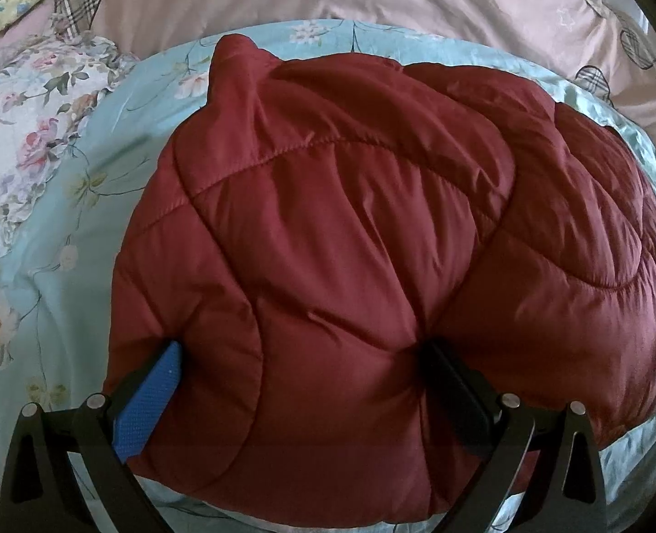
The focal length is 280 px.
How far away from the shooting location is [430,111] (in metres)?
0.125

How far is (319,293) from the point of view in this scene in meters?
0.098

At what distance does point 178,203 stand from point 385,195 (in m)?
0.088

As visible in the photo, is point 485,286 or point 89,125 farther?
point 89,125

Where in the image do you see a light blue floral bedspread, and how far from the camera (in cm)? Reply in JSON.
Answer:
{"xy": [65, 197], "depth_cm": 22.6}

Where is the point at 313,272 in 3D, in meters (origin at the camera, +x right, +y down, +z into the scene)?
(-0.005, 0.002, 0.100)

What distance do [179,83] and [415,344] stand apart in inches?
16.80

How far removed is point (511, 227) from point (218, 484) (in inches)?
6.42

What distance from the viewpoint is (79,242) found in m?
0.196

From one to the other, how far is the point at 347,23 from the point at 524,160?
0.400 metres

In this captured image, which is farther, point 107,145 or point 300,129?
point 107,145

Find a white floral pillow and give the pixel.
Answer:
[19,133]

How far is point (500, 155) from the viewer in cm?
11.7

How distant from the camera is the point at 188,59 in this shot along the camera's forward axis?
318 millimetres

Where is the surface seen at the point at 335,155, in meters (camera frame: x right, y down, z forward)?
(0.004, -0.048, 0.117)

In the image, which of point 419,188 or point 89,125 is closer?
point 419,188

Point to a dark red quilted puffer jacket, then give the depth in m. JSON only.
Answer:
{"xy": [362, 256], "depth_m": 0.104}

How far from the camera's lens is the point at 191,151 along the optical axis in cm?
11.1

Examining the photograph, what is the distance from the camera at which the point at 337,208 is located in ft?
0.352

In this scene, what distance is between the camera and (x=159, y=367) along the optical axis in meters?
0.080
